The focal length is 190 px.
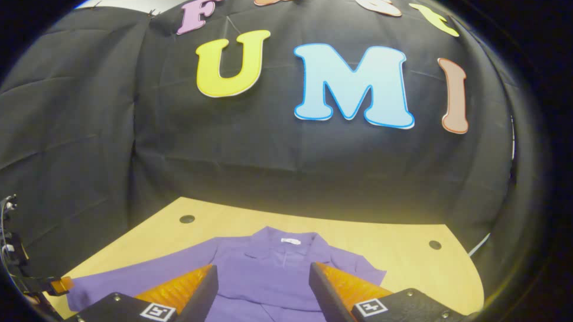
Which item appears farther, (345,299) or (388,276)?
(388,276)

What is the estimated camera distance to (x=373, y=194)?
56.4 cm

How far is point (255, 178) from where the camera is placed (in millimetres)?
630

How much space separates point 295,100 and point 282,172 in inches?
10.27

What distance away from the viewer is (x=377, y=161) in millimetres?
535

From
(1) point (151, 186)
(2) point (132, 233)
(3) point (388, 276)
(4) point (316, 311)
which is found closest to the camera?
(4) point (316, 311)

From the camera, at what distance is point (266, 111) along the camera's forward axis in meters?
0.58

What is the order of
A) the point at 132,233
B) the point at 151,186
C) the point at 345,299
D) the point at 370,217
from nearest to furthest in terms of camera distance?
the point at 345,299 → the point at 132,233 → the point at 370,217 → the point at 151,186

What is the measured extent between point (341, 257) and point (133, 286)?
1.647 feet

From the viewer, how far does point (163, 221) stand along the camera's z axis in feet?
1.66

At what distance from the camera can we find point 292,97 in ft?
1.83

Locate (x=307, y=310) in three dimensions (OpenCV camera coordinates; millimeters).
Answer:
(51, 296, 237)

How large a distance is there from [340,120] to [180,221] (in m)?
0.62

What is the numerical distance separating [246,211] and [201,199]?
0.22m

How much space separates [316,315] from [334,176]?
438 mm

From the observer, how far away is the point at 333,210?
1.975 ft

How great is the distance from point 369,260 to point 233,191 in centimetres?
51.7

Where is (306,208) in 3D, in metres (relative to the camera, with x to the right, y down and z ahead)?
(0.069, 0.178, 0.617)

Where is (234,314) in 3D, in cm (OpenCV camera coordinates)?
(-8.1, 30.8, 22.2)

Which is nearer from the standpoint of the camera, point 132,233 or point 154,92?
point 132,233

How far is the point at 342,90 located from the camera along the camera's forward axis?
1.693 feet

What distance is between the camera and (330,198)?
1.948 ft

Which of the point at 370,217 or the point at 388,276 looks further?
the point at 370,217
